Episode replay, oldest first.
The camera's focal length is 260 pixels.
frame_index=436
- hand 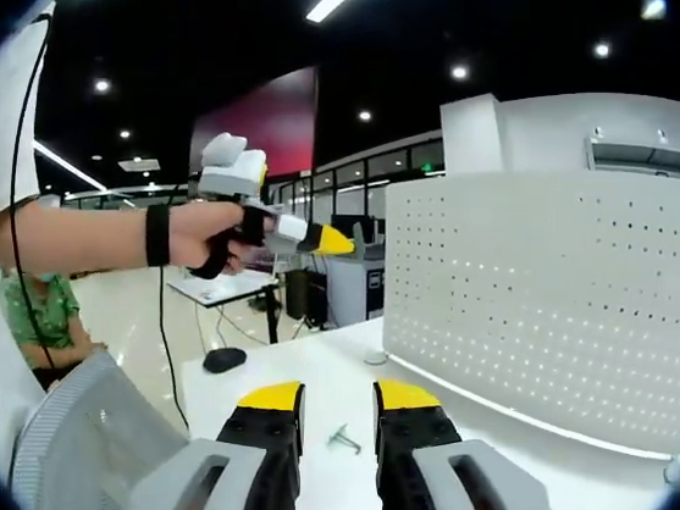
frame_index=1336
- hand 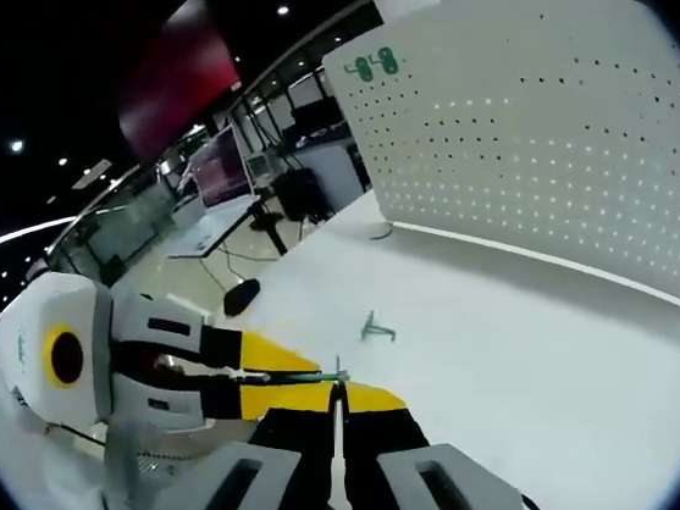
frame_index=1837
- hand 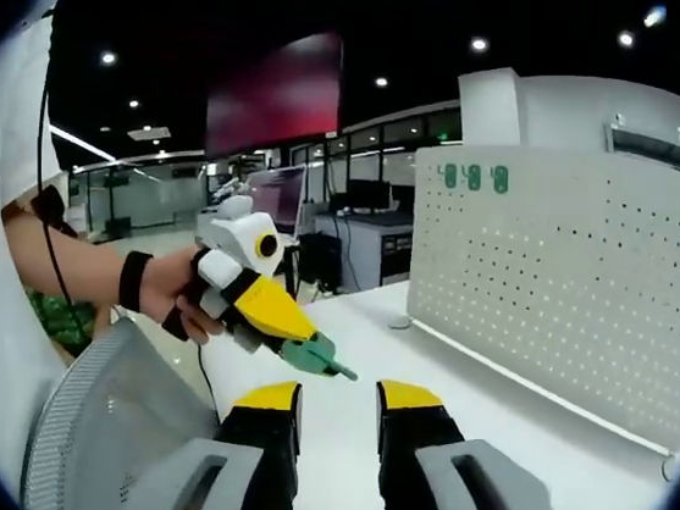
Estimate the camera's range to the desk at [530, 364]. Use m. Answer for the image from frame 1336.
0.20

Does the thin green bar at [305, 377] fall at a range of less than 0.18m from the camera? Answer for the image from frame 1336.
Yes

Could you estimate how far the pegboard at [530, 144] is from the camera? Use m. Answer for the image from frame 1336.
0.23

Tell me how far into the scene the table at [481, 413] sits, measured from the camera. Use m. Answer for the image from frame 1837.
0.27

